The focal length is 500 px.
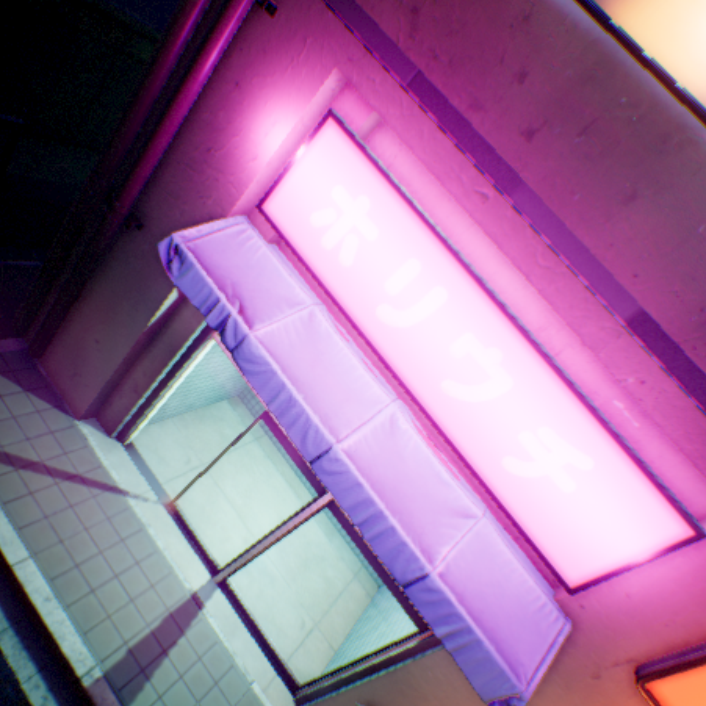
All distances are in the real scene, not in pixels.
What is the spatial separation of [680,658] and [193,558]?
5.36 m

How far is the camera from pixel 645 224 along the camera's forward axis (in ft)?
12.5

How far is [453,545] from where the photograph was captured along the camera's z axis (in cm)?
438

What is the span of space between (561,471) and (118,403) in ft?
18.0

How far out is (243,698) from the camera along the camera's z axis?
5663 mm

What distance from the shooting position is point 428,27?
4.22m

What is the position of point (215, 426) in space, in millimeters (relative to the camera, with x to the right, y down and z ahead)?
(-2440, 1307, 8532)

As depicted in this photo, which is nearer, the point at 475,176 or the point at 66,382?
the point at 475,176

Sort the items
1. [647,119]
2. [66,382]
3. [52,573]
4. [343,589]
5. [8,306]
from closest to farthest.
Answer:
[647,119] → [52,573] → [66,382] → [8,306] → [343,589]

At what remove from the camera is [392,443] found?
4.77 m

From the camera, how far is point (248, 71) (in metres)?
4.88

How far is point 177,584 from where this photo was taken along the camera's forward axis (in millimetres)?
6035

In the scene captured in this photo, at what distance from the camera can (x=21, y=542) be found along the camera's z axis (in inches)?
198

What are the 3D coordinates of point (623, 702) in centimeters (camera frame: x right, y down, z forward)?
(240, 312, 448)

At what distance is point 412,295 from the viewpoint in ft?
15.1

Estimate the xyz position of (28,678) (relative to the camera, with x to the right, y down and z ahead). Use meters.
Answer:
(-3.23, 3.25, 4.42)

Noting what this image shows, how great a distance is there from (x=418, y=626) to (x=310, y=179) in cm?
481

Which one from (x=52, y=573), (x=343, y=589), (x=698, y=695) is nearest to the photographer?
(x=698, y=695)

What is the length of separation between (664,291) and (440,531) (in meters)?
2.53

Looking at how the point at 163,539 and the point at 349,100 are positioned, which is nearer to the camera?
the point at 349,100

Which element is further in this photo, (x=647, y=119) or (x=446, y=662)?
(x=446, y=662)

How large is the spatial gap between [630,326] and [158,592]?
5.74 meters

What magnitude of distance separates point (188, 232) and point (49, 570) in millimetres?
3982
